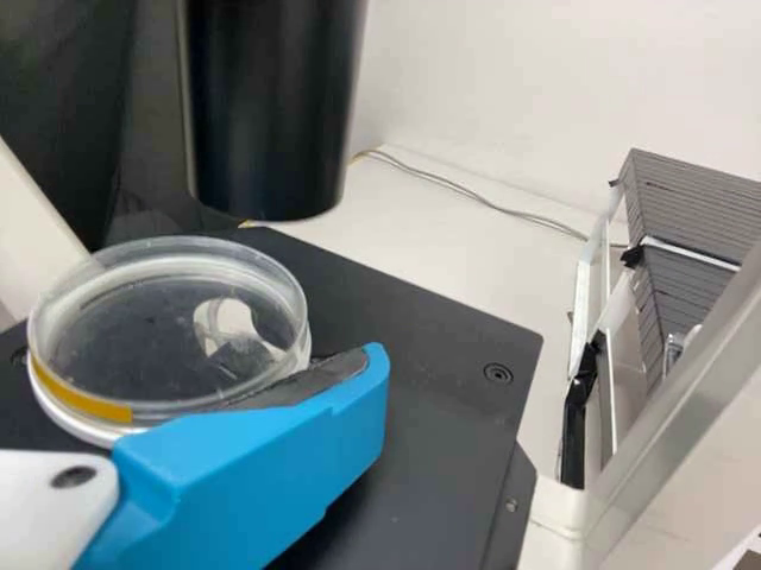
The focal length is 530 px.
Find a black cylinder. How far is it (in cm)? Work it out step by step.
Location: (270, 62)
Edges: (190, 109), (350, 109)
Size in pixels = 350 - 190 = 160 px
Physical size ~ 4.0 cm
Distance from the camera = focal length * physical size / size in pixels = 530 * 4.0 / 160 = 13.2 cm
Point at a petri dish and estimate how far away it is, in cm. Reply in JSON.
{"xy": [164, 329], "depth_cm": 20.1}
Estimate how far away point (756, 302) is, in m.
0.114
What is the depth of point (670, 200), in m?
0.533
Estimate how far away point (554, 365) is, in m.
0.512
